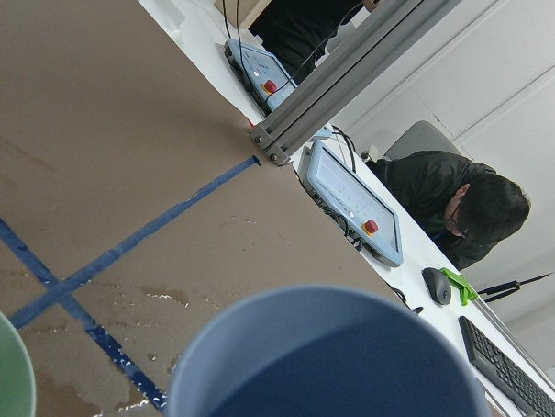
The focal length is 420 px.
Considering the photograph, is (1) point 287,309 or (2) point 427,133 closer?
(1) point 287,309

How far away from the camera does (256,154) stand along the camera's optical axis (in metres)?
0.584

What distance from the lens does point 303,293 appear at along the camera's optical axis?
151 mm

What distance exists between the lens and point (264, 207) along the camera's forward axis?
20.59 inches

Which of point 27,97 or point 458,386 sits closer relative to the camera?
point 458,386

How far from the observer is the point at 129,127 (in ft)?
1.409

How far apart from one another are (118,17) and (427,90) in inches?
80.95

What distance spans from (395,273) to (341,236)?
1.257 ft

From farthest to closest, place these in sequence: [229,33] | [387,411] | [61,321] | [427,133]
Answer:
[427,133] > [229,33] > [61,321] > [387,411]

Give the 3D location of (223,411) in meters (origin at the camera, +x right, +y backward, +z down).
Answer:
(-0.020, -0.155, 0.074)

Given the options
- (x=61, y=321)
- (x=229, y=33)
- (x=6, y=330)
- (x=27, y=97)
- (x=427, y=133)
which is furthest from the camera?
(x=427, y=133)

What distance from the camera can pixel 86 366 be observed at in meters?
0.261

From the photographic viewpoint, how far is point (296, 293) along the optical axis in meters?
0.151

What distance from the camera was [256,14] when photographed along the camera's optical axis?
1.195 metres

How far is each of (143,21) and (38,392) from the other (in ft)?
1.665

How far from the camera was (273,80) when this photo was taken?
1.056 metres

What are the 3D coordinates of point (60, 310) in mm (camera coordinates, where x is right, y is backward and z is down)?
(-139, -270, 66)

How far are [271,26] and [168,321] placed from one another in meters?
1.363

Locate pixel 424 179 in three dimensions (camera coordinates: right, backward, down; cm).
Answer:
(50.1, -145.4, -9.9)

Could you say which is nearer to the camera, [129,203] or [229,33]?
[129,203]

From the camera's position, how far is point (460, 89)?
2241 millimetres

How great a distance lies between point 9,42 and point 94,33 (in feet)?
0.396

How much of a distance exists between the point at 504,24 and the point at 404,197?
1234 millimetres
